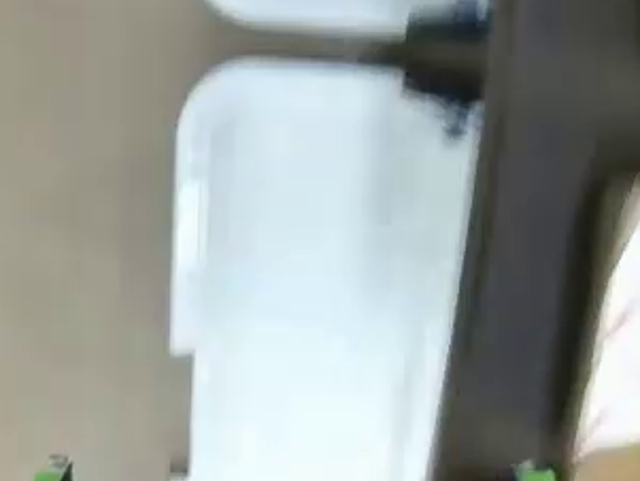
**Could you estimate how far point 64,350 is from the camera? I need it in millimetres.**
479 mm

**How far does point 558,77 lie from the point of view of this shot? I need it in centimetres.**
24.5 cm

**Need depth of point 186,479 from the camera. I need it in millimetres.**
495 mm

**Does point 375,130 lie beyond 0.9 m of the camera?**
Nope

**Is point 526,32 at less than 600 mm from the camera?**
Yep

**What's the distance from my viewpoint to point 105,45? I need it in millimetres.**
433 mm

